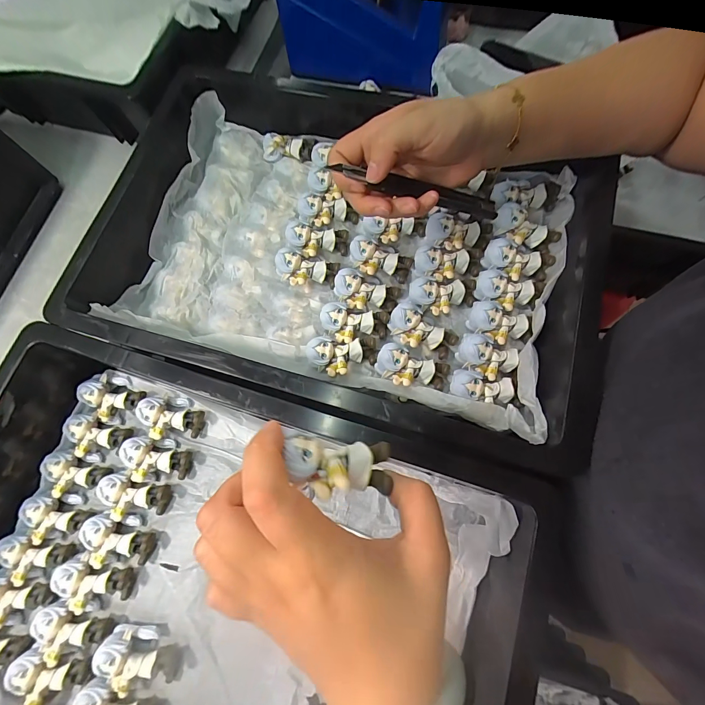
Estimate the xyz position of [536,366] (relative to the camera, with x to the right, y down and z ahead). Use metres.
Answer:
(0.152, 0.011, 0.281)

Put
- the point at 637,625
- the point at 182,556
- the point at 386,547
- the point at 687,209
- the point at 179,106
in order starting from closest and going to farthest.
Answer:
the point at 386,547, the point at 637,625, the point at 182,556, the point at 179,106, the point at 687,209

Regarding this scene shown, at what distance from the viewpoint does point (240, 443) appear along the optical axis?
335mm

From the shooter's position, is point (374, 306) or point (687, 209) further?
point (687, 209)

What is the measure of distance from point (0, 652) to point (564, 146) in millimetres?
610

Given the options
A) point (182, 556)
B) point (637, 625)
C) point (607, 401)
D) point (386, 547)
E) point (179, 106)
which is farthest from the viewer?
point (179, 106)

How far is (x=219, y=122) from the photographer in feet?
1.28

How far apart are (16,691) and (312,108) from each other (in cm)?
57.7

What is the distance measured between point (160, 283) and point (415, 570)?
359mm

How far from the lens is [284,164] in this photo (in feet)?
1.28

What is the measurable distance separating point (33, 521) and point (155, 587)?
0.12m

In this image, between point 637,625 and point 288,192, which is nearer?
point 637,625

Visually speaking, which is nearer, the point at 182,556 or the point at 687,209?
the point at 182,556

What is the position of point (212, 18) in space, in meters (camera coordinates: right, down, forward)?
(-0.157, -0.373, 0.381)

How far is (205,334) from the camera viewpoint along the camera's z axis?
0.35 metres

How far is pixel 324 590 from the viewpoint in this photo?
12.7cm

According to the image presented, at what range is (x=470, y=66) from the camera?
0.33m

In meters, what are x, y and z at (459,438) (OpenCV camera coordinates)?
(0.075, 0.061, 0.241)

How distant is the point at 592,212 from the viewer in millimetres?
306

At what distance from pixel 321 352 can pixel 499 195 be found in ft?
0.77

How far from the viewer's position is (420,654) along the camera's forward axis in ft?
0.43

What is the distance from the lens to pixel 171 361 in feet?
0.90

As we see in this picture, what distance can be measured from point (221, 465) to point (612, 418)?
32.5cm
